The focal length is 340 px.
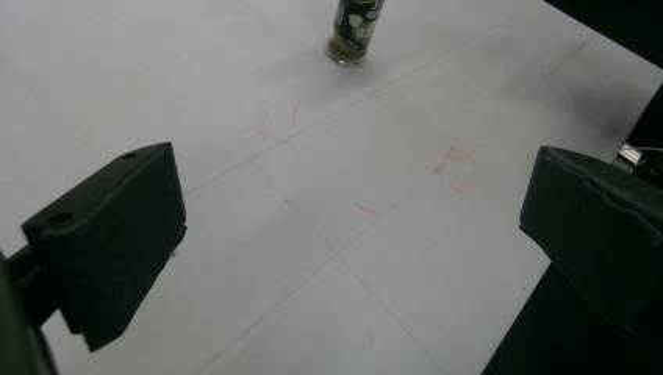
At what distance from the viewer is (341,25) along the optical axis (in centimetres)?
29.8

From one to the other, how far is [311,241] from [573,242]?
0.533ft

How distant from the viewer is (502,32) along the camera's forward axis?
1.439 ft

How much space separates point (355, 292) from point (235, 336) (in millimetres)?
73

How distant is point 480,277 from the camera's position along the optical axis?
0.234 m

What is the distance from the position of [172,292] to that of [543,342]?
22.9 cm

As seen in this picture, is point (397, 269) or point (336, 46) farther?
point (336, 46)

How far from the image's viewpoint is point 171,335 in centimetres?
17.4

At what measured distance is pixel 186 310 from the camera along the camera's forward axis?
182 millimetres

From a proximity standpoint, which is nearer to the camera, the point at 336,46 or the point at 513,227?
the point at 513,227

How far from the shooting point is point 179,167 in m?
0.227

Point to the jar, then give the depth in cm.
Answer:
[355,28], 29.4 cm

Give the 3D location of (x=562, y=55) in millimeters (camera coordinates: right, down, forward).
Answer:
(302, -174, 441)

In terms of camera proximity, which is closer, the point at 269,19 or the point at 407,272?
the point at 407,272

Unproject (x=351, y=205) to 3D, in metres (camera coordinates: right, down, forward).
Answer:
(0.014, 0.013, 0.242)

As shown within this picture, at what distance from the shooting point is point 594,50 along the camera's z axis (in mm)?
474

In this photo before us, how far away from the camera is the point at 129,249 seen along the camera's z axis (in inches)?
2.64

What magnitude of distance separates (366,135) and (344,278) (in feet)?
0.410
